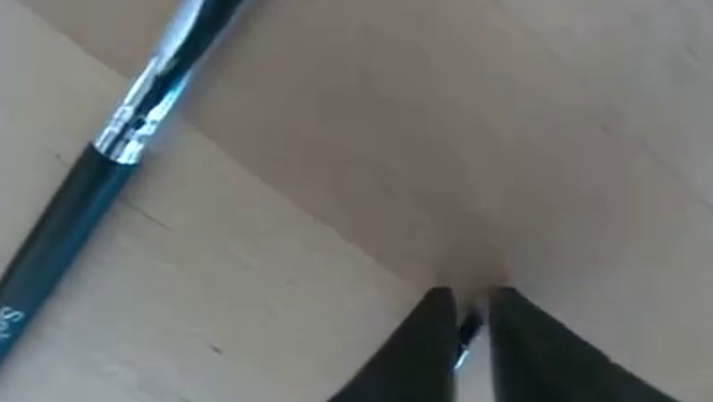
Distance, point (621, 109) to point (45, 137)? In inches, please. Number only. 3.9
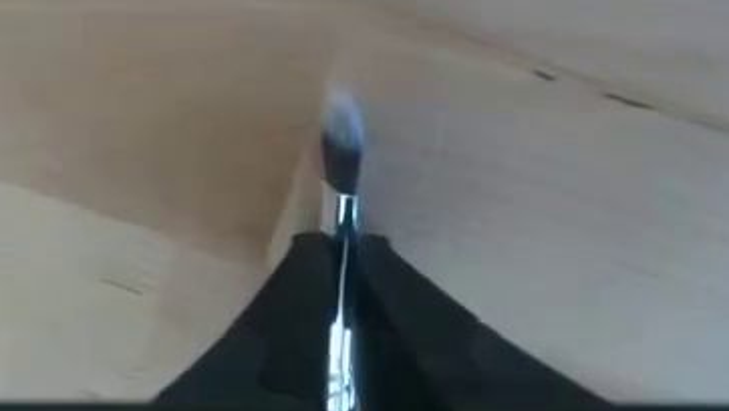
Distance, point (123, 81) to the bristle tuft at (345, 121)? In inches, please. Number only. 1.3
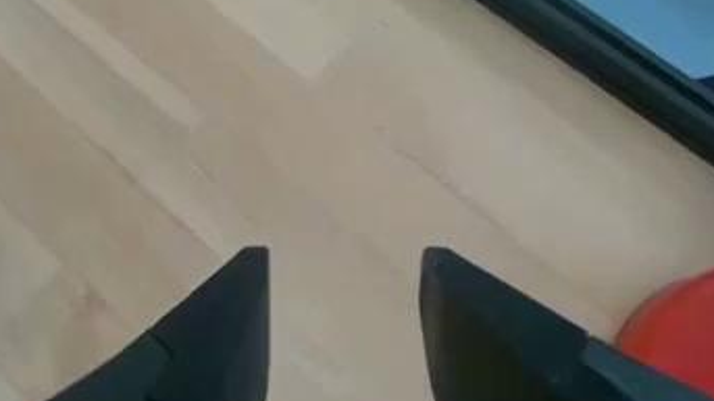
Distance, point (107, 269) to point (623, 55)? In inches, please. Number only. 10.8
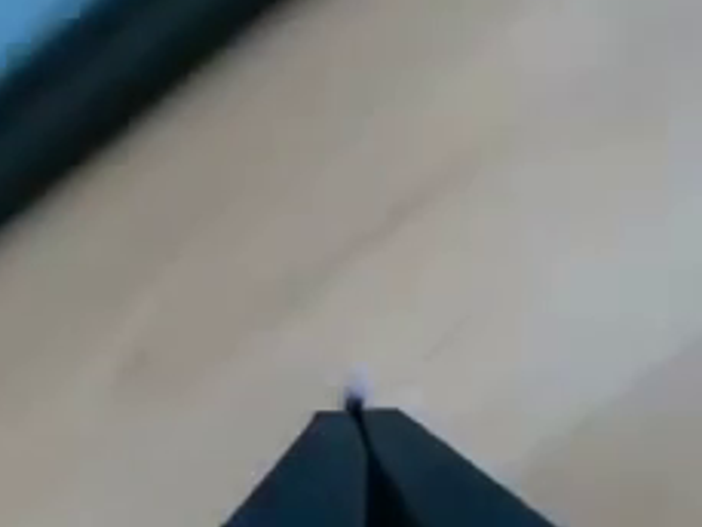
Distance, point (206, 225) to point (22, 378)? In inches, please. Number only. 1.9
